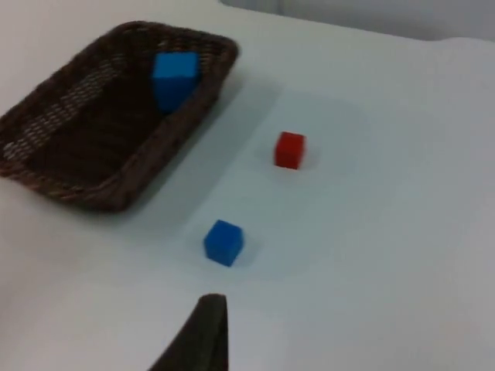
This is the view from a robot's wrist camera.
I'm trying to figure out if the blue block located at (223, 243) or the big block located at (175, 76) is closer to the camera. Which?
The blue block.

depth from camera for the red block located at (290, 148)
54.1 centimetres.

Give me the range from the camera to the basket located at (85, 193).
45.2 centimetres.

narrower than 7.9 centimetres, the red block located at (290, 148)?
Yep.

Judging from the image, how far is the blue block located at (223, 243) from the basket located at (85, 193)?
14.0 centimetres.

